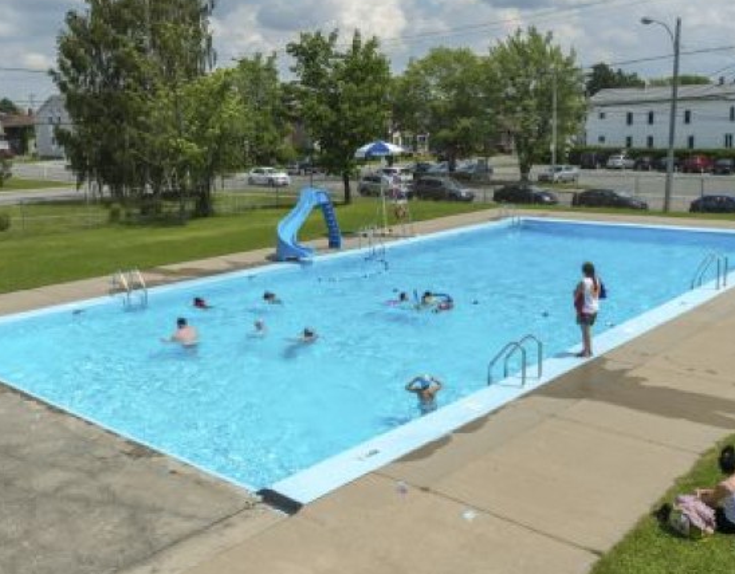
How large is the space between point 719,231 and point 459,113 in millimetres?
36232

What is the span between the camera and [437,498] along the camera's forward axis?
799 cm

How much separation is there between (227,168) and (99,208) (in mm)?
12797

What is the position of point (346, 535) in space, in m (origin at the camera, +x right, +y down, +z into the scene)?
(-0.19, 2.25, 7.27)

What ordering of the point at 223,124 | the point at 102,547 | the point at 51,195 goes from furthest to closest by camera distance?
the point at 51,195 → the point at 223,124 → the point at 102,547

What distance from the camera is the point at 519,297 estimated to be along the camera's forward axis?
2168 centimetres

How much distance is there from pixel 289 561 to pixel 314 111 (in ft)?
113

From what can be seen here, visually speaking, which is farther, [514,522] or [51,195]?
[51,195]

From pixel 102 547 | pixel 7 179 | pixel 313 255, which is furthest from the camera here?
pixel 7 179

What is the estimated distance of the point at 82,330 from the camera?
57.9 feet

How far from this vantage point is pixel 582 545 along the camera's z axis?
22.9ft

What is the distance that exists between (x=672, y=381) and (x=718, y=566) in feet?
17.9

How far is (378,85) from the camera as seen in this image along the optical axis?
40.1 metres

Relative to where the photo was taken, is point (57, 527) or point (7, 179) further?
point (7, 179)

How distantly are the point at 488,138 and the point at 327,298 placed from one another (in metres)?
42.6

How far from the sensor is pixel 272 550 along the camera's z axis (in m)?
7.04

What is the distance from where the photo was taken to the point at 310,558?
687 cm

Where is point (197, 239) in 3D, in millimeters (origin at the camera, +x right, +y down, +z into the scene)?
(-5930, -1666, 27913)

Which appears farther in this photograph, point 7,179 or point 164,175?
point 7,179

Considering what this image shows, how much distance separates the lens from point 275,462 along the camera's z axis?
1137 cm

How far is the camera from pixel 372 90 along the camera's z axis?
1566 inches

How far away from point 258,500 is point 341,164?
3303cm

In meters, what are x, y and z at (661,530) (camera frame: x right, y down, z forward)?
(2.63, 2.17, 7.22)
